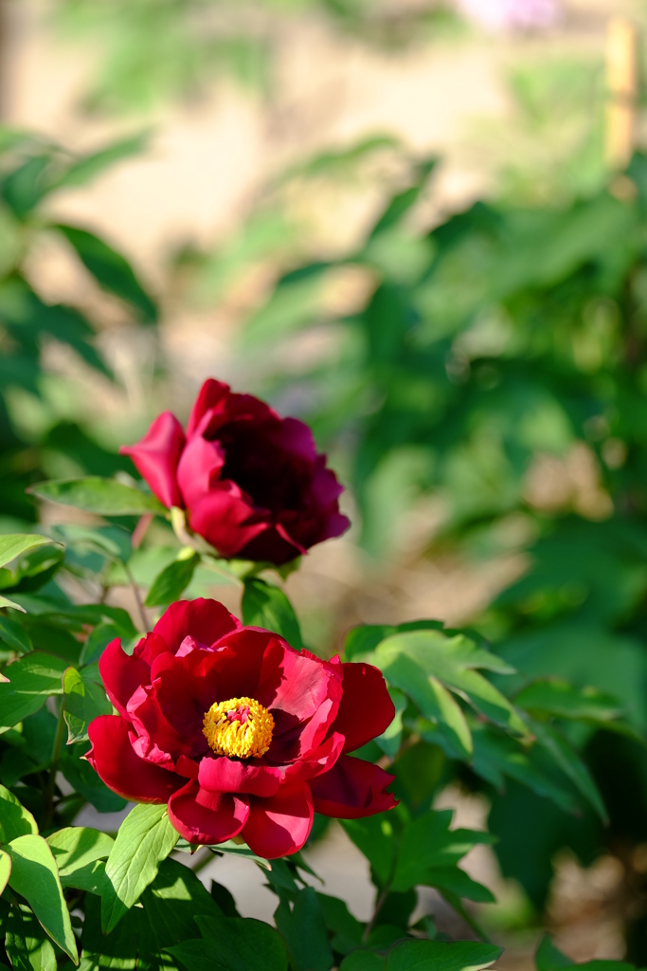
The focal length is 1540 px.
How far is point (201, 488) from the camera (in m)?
0.810
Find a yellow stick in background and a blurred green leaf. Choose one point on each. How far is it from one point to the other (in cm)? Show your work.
Yellow stick in background: pixel (620, 90), depth ≈ 181.3 cm
Blurred green leaf: pixel (98, 496), depth ≈ 84.4 cm
Gap in the image plane ≈ 66.6 cm
Depth gap = 181.3 - 84.4 = 96.9 cm
Distance = √(gap in the image plane² + depth gap²) = √(66.6² + 96.9²) = 117.6 cm
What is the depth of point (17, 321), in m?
1.404
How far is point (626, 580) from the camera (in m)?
1.515
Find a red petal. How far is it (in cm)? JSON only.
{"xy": [297, 699], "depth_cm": 72.9}
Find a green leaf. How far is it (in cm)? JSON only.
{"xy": [446, 669], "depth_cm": 82.1}
